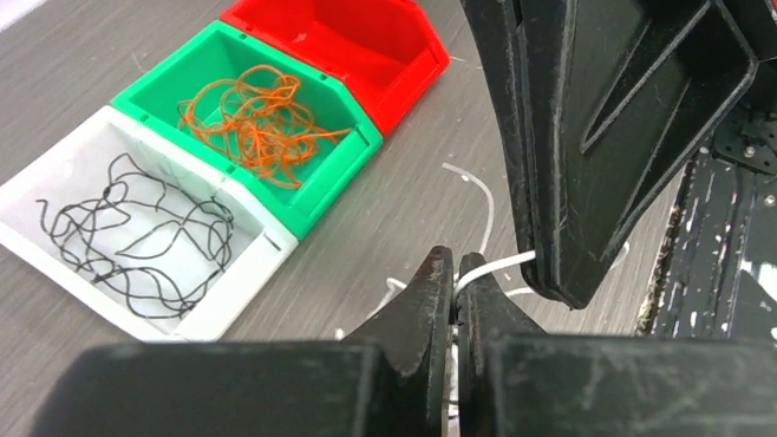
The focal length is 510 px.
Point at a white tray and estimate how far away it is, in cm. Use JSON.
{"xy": [65, 178], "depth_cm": 38.2}
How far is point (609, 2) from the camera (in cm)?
12.4
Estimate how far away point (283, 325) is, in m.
0.404
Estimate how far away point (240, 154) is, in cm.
44.8
